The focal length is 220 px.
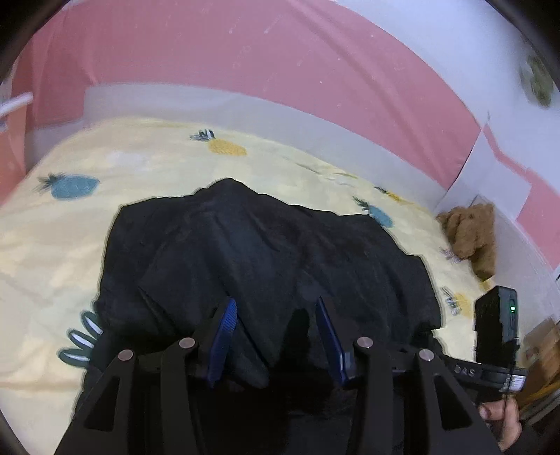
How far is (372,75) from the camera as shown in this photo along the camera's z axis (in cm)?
51.4

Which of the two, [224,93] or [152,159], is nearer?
[152,159]

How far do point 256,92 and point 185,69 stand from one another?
0.24 metres

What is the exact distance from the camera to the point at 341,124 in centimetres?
64.2

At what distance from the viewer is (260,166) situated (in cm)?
54.3

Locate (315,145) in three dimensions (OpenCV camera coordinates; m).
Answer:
(0.133, -0.345, 0.686)

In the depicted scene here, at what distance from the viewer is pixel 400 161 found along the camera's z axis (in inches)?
29.70

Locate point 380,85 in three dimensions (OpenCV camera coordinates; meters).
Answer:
(0.362, -0.557, 0.538)

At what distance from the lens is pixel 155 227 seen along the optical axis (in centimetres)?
18.8

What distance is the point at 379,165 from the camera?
761mm

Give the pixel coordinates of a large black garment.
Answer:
[259, 259]

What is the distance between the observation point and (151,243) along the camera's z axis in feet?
0.57

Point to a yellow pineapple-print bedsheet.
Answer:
(53, 245)

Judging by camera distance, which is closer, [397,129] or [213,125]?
[213,125]

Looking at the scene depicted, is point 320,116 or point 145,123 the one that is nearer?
point 145,123

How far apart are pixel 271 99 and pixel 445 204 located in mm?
1046

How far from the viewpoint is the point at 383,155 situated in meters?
0.73

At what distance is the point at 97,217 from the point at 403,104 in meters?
0.96

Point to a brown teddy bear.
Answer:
(473, 235)

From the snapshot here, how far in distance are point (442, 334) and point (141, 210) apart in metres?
0.56
